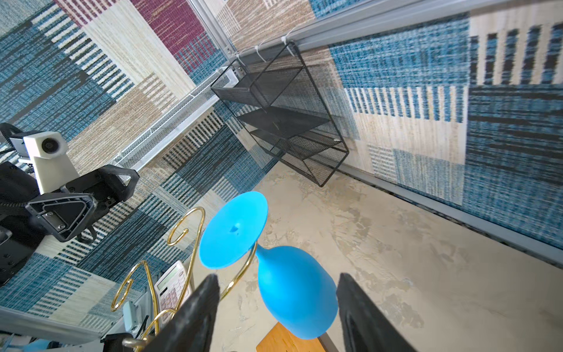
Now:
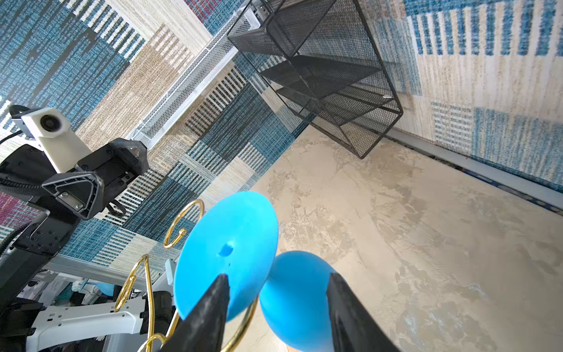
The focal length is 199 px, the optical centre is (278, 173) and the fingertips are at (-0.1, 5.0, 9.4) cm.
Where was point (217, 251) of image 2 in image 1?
[228, 230]
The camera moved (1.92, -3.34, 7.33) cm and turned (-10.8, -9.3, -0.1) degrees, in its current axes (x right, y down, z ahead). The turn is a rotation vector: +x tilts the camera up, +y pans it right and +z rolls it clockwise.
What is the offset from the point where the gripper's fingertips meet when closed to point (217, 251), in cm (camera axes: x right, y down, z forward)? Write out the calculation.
In image 1: (228, 230)
Lens distortion: small
With the camera's turn undone = (228, 230) rotated by (10.8, 9.3, 0.1) degrees = (262, 190)
Disparity in y = 190 - 251 = -61 px
Pixels from centre = 190 - 173 = 17 px
Depth = (focal length · move down - pixels from centre · move ahead) / disparity = (199 · (-3.34) - 17 · 7.33) / (-61) = (-664.66 - 124.61) / (-61) = -789.27 / (-61) = 12.9 cm
Right of the camera ≈ -4.0 cm
Down from the camera ≈ 4.8 cm
From the fingertips = (right, down, depth) - fingertips = (-4.0, 4.8, 12.9) - (-0.1, 5.0, 9.4) = (-3.9, -0.2, 3.5) cm
Would the fingertips close on that exact spot? no
